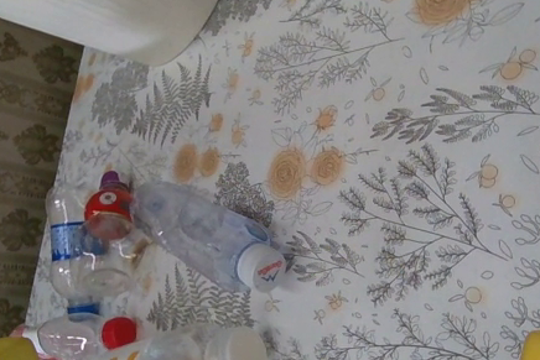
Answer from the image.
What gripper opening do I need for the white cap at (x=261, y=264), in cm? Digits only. 3
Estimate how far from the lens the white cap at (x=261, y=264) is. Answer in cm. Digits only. 34
